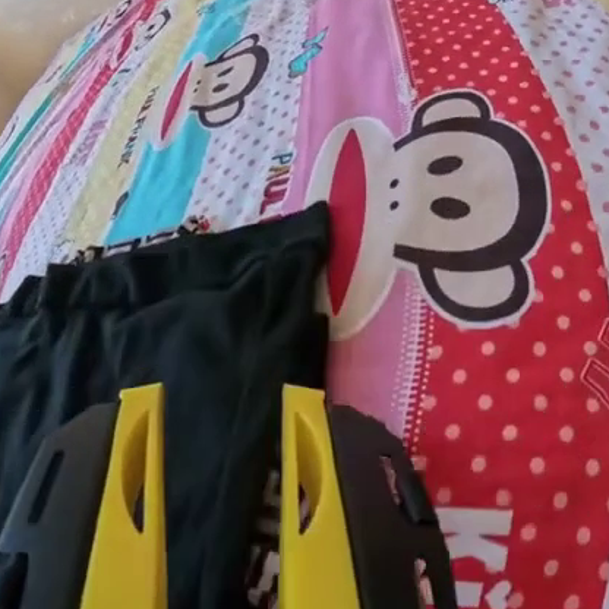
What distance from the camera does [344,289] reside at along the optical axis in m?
0.246

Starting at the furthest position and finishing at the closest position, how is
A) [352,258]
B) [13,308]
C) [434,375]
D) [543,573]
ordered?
1. [13,308]
2. [352,258]
3. [434,375]
4. [543,573]

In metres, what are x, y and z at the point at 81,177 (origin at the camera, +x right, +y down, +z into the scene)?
(-0.295, -0.189, 0.508)

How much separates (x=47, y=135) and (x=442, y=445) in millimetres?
882

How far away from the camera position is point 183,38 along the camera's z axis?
0.601 m

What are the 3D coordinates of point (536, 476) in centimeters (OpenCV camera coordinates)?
(10.3, 6.6, 15.4)

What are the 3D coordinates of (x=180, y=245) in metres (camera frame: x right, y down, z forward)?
(-0.093, -0.048, 0.309)

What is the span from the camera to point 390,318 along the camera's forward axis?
0.224m

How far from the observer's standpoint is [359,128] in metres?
0.316

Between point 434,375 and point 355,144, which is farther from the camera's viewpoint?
point 355,144

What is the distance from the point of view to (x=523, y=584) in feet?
0.429

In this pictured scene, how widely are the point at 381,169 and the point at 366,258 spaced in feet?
0.246

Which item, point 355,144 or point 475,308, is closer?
point 475,308

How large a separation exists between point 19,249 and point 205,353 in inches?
17.71

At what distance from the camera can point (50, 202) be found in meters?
0.520

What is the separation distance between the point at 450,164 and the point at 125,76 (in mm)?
629

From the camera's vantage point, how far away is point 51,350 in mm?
314

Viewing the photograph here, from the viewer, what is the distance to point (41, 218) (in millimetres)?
507

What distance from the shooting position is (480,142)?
25.9cm

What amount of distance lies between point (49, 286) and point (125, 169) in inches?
7.47

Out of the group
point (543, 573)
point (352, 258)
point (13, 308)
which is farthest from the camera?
point (13, 308)

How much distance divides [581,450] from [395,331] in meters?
0.108

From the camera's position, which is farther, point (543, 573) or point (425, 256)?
point (425, 256)
